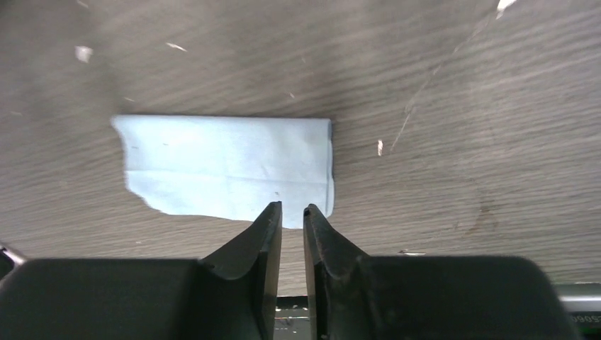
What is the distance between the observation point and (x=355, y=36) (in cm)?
14.5

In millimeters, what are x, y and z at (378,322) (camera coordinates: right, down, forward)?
(8, 15, 31)

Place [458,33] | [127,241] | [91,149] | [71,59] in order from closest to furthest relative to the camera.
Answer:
[458,33]
[71,59]
[91,149]
[127,241]

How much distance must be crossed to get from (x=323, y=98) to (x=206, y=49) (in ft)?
0.226

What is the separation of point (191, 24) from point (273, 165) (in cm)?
8.8

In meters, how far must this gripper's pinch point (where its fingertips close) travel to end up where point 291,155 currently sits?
0.039

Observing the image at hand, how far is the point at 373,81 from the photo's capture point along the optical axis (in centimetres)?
15.1

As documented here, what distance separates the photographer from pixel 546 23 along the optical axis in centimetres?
12.5

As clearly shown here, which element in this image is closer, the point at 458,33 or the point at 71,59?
the point at 458,33

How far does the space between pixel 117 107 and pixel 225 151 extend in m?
0.077

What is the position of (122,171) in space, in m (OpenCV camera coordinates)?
(-0.121, -0.002, 0.212)

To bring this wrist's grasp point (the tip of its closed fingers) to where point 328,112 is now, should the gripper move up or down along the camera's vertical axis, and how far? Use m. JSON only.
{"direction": "up", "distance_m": 0.050}

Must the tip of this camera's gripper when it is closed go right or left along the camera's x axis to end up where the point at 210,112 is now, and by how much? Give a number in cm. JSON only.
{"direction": "left", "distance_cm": 4.7}

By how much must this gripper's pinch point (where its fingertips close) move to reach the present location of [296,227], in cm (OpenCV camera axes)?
(0.3, 1.6, 4.3)

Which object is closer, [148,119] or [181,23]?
[181,23]

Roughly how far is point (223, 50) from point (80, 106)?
0.368 feet

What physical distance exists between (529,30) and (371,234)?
4.85 inches

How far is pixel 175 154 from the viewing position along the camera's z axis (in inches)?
7.69

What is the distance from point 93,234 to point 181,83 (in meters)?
0.156

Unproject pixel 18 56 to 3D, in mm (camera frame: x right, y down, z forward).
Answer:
(-181, -77, 198)

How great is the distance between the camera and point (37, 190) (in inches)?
9.54

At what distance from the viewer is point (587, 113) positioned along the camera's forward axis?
5.25 inches

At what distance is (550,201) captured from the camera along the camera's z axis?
151 mm

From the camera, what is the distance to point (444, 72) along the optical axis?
0.141 m

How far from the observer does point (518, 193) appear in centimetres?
15.3

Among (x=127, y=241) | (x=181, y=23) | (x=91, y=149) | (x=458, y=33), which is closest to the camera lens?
(x=458, y=33)

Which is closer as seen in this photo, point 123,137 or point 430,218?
point 430,218
